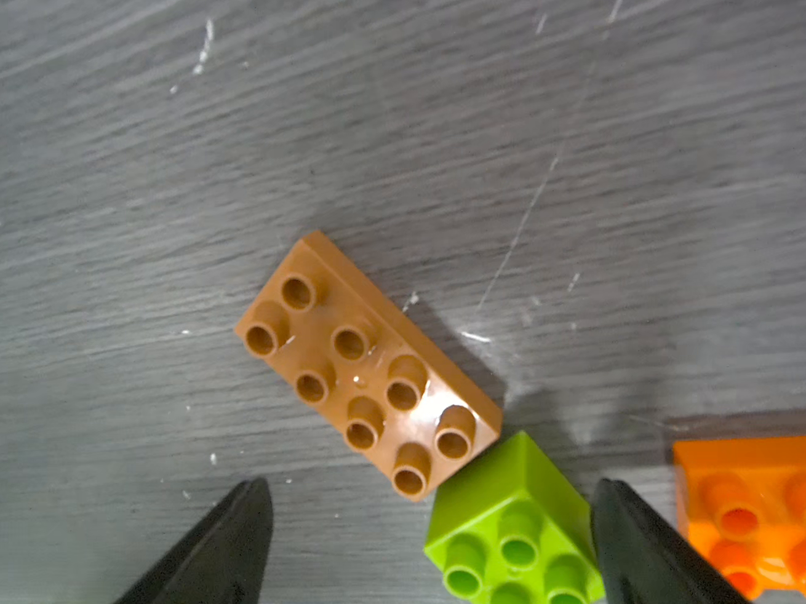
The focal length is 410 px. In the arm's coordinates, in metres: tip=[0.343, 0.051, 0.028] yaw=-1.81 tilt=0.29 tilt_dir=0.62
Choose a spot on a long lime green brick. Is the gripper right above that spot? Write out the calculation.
Long lime green brick: at (507, 544)
Spot straight below the gripper: (454, 477)
Gap right in the picture ≈ 0.014 m
Gap up in the picture ≈ -0.008 m
Picture right, in the arm's axes = (cos(yaw), sin(yaw)) = (cos(-1.81), sin(-1.81)) = (-0.237, -0.972)
Picture up, in the arm's axes = (-sin(yaw), cos(yaw)) = (0.972, -0.237)
Move = gap right · picture right + gap up · picture up = 0.014 · (-0.237, -0.972) + (-0.008) · (0.972, -0.237) = (-0.011, -0.012) m
Target = tip + move = (0.343, 0.051) + (-0.011, -0.012) = (0.332, 0.039) m
Distance to move = √((-0.011)² + (-0.012)²) = 0.016 m
Lined up (within 0.02 m)? 0.016 < 0.02, so yes
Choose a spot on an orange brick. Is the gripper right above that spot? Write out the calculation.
Orange brick: at (323, 326)
Spot straight below the gripper: (454, 477)
Gap right in the picture ≈ -0.032 m
Gap up in the picture ≈ 0.033 m
Picture right, in the arm's axes = (cos(yaw), sin(yaw)) = (cos(-1.81), sin(-1.81)) = (-0.237, -0.972)
Picture up, in the arm's axes = (-sin(yaw), cos(yaw)) = (0.972, -0.237)
Move = gap right · picture right + gap up · picture up = -0.032 · (-0.237, -0.972) + 0.033 · (0.972, -0.237) = (0.040, 0.023) m
Target = tip + move = (0.343, 0.051) + (0.040, 0.023) = (0.383, 0.074) m
Distance to move = √(0.040² + 0.023²) = 0.046 m
Lined up (within 0.02 m)? 0.046 ≥ 0.02, so no
